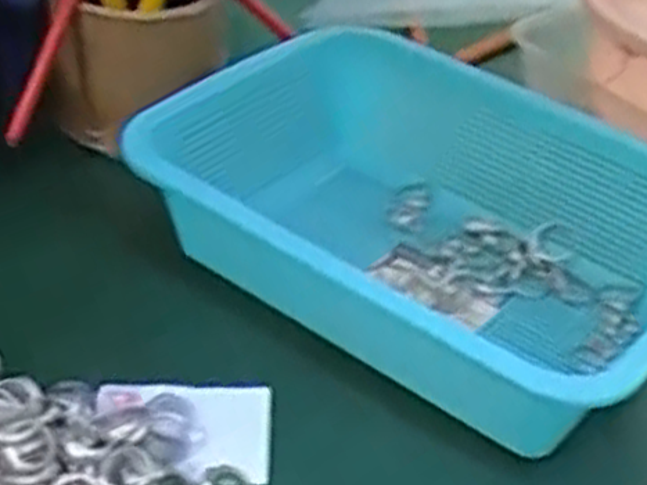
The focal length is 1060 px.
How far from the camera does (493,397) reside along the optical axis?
462 millimetres

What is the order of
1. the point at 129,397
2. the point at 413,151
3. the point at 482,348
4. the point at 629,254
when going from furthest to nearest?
the point at 413,151 > the point at 629,254 > the point at 129,397 > the point at 482,348

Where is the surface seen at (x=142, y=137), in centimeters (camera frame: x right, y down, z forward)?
(-8.8, -5.1, 51.7)

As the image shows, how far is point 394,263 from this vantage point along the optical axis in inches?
21.93

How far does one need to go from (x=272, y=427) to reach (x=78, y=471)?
8.9 centimetres

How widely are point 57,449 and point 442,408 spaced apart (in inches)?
6.48

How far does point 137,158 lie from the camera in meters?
0.511

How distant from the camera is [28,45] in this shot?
57.8 cm

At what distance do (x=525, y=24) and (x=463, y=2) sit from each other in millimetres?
124

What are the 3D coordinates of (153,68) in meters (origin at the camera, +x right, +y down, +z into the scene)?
(-0.097, -0.100, 0.611)

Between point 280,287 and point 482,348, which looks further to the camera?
point 280,287

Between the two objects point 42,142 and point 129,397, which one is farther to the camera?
point 42,142

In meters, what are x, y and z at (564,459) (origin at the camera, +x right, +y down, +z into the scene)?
(0.105, 0.095, 0.459)

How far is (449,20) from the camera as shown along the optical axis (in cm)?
76.7

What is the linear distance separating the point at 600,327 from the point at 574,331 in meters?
0.014

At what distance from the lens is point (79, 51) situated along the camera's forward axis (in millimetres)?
570

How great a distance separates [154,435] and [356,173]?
0.219 metres

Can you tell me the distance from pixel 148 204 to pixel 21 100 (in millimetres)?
88

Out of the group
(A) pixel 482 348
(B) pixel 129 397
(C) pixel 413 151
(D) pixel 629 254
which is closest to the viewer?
(A) pixel 482 348

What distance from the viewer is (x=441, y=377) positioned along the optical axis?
46.6cm

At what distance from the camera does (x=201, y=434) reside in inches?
18.16

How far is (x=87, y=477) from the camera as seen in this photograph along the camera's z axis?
0.417 meters

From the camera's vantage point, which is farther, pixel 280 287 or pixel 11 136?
pixel 11 136
